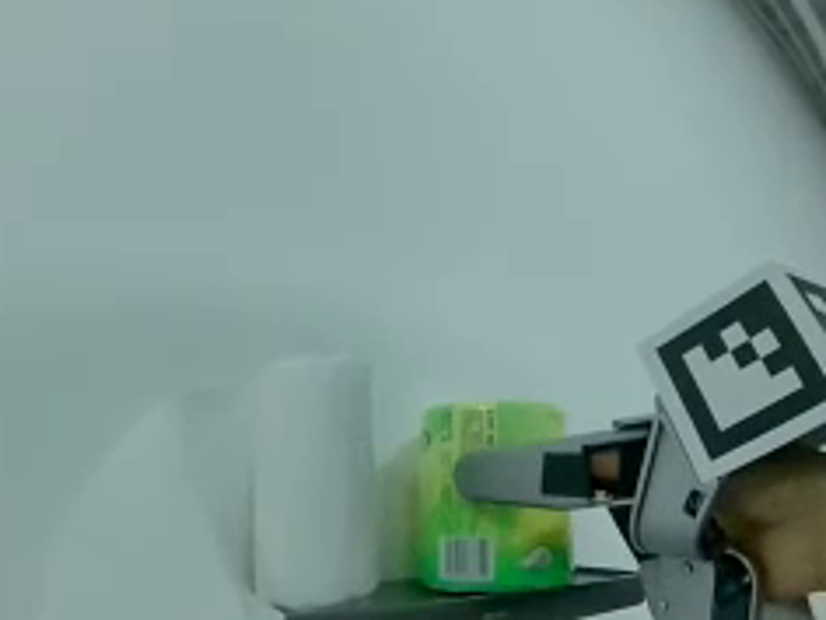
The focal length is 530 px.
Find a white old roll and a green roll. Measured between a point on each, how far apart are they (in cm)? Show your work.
White old roll: pixel (316, 502), depth ≈ 22.4 cm
Green roll: pixel (470, 548), depth ≈ 26.8 cm
Difference in the image plane ≈ 7.6 cm
Depth difference = 26.8 - 22.4 = 4.4 cm
Total distance = √(difference in the image plane² + depth difference²) = √(7.6² + 4.4²) = 8.8 cm
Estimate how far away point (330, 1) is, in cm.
36.7
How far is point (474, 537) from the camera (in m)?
0.269
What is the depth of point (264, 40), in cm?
32.5
